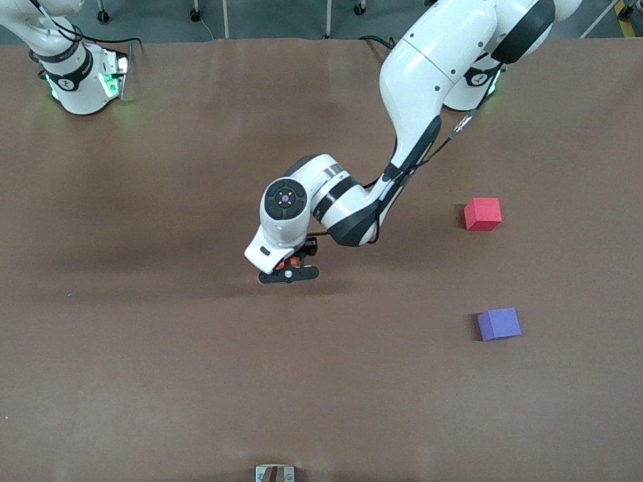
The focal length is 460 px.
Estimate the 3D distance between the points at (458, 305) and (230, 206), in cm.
60.5
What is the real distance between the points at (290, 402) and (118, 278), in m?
0.506
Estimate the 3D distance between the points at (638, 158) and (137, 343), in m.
1.368
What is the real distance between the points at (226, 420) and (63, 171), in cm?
77.3
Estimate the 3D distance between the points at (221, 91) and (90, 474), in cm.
100.3
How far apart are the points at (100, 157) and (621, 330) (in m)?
1.347
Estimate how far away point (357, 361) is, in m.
1.042
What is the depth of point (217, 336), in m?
1.072
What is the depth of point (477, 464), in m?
0.965
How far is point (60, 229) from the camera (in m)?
1.175
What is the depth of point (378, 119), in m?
1.280
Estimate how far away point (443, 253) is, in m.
1.131
